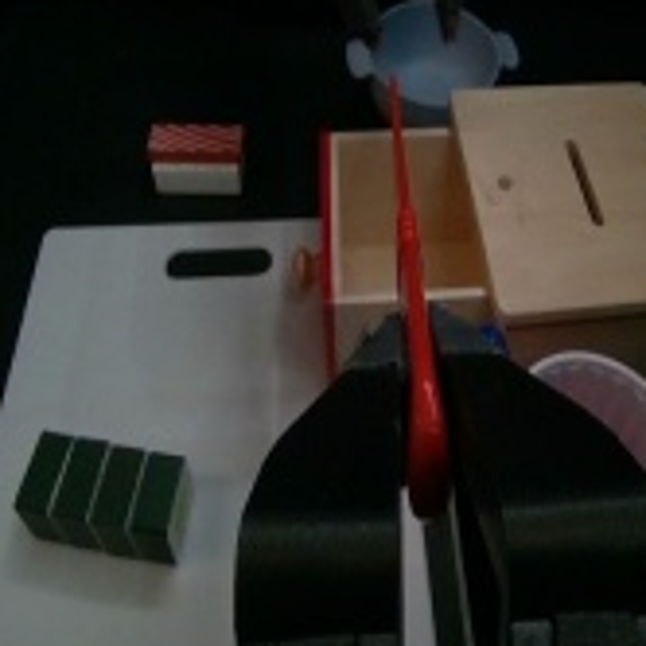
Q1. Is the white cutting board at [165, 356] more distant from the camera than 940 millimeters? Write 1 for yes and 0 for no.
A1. 0

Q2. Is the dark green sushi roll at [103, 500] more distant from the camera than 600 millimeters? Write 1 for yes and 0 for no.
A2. 0

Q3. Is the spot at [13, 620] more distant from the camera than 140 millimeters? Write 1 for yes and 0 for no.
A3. 1

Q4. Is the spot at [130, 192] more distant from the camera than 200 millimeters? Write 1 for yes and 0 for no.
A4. 1

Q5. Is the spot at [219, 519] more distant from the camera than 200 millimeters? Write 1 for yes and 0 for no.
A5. 1

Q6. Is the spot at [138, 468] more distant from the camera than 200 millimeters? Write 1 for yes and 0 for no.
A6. 1

